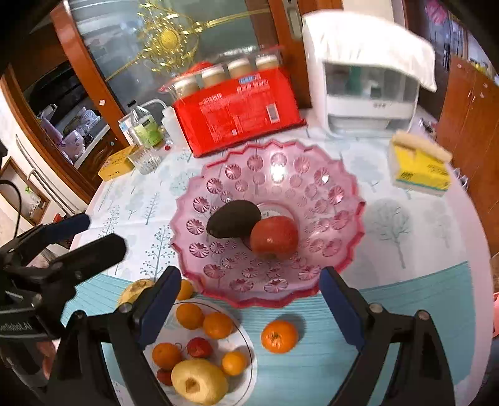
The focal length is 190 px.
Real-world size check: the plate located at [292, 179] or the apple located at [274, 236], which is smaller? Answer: the apple
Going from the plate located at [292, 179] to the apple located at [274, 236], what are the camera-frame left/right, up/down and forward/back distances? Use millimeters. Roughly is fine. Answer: left: 44 mm, then down: 87 mm, then back: 95 mm
